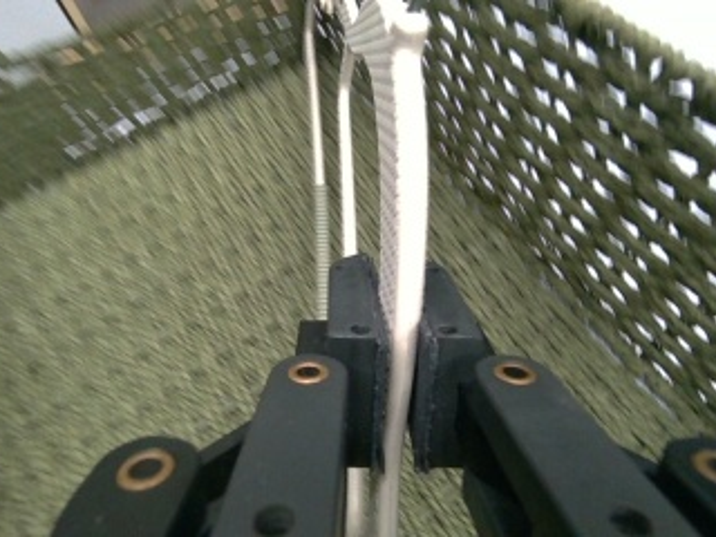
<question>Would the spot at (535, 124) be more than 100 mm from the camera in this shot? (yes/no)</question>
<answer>Yes</answer>
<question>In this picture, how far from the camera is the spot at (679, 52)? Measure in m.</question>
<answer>0.126</answer>
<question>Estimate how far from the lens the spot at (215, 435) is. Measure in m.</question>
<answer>0.197</answer>
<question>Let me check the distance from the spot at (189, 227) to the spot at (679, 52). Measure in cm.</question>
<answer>21.3</answer>
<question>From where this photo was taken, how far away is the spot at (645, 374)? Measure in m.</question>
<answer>0.200</answer>
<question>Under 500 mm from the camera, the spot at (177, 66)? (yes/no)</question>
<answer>Yes</answer>
